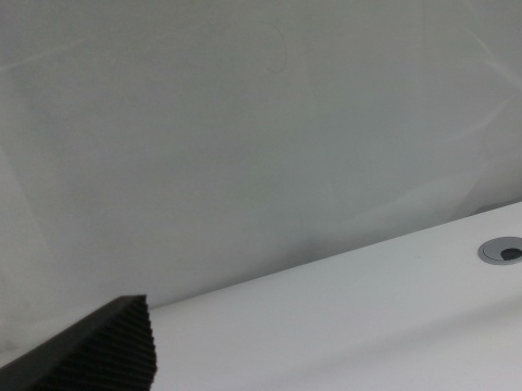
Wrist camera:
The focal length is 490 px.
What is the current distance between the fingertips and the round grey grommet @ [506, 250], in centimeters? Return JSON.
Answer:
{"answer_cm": 43.3}
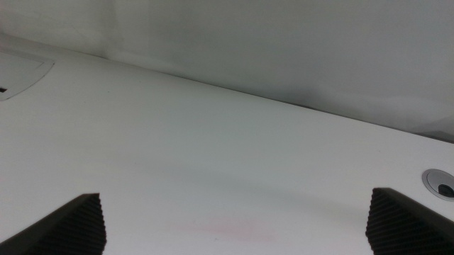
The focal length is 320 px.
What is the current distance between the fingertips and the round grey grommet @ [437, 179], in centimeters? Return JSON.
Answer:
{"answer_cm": 43.9}
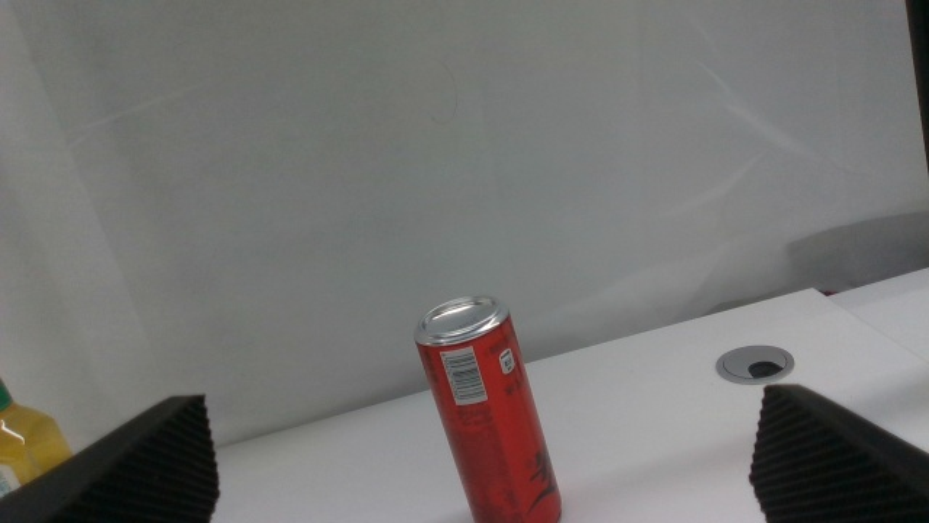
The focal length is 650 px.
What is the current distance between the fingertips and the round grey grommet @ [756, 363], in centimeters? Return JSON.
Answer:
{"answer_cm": 43.7}
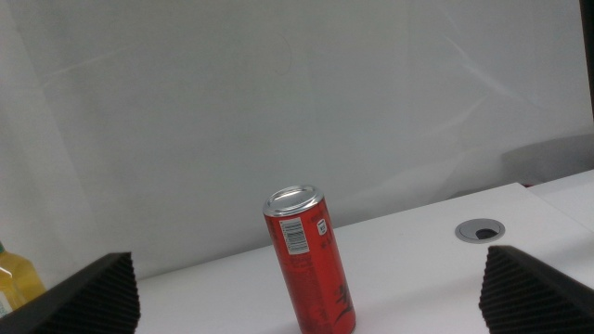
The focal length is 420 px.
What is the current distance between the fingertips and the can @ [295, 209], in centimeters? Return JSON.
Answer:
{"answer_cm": 21.7}
